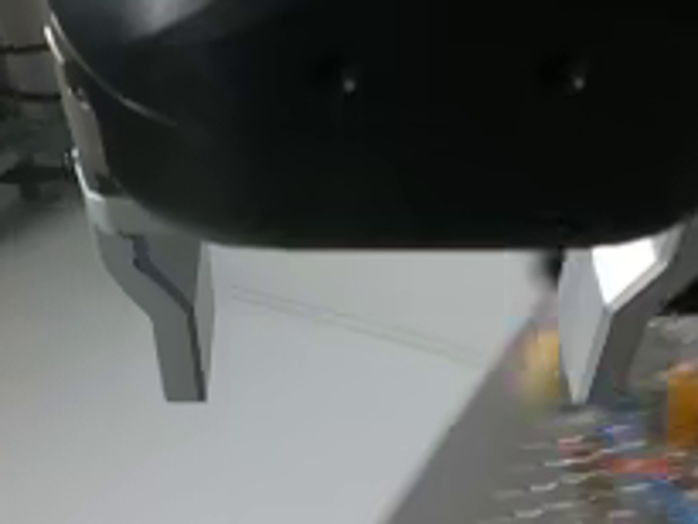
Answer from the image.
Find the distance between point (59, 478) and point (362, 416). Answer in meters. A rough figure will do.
I get 0.5 m.
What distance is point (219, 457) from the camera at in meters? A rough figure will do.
1.6 m or so.
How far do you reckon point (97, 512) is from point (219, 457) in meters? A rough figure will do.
Estimated: 0.2 m.
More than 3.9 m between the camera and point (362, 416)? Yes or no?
No.
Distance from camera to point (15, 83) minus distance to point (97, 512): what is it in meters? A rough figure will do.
Close to 0.6 m.
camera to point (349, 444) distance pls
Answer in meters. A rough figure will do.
1.6 m.
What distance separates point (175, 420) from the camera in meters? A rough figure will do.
Estimated at 1.7 m.
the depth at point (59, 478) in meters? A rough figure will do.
That's 1.6 m.
